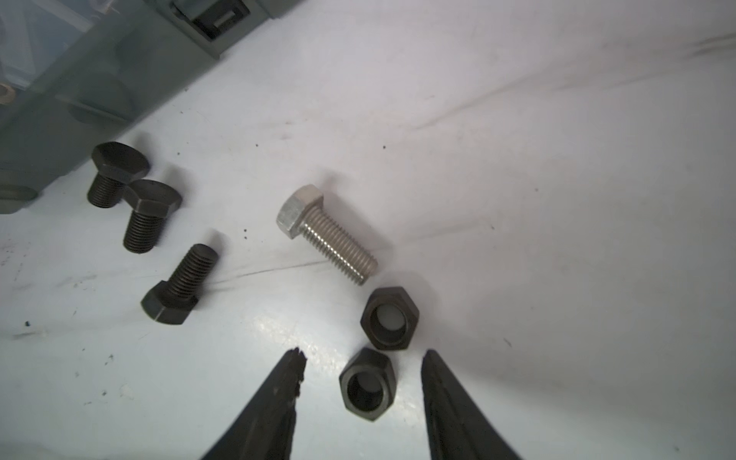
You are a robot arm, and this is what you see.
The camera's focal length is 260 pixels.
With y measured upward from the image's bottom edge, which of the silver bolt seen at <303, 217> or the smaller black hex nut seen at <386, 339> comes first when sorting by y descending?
the silver bolt
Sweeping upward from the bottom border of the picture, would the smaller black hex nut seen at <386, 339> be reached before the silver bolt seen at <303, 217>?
yes
